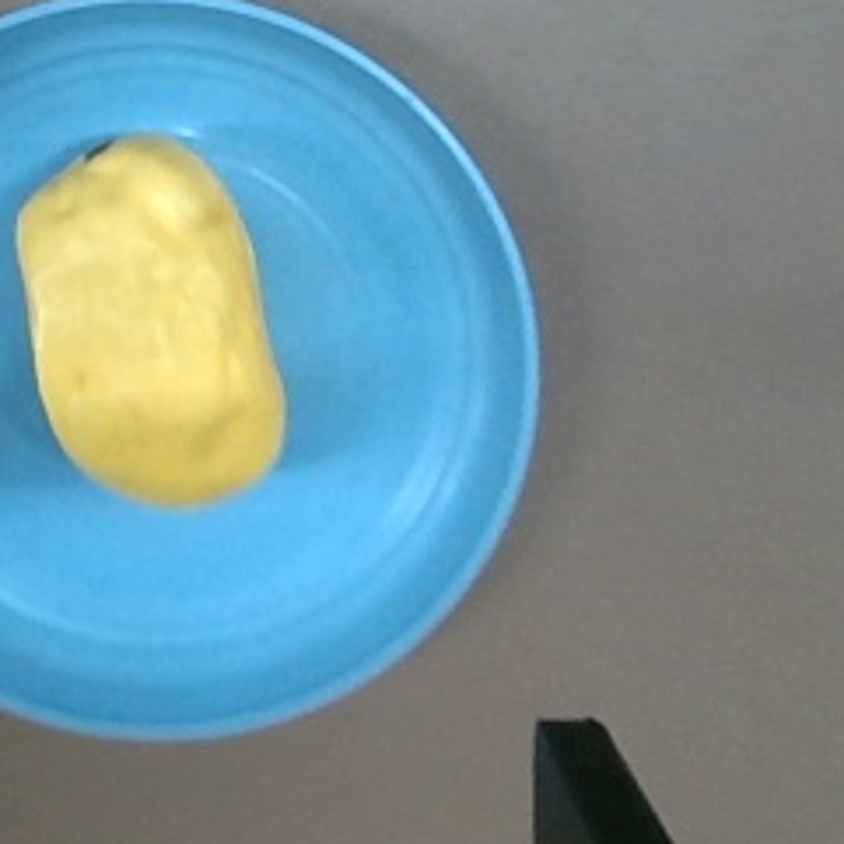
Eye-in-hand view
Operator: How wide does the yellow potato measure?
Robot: 5.5 cm
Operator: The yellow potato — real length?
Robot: 9.0 cm
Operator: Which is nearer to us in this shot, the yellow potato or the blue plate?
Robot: the yellow potato
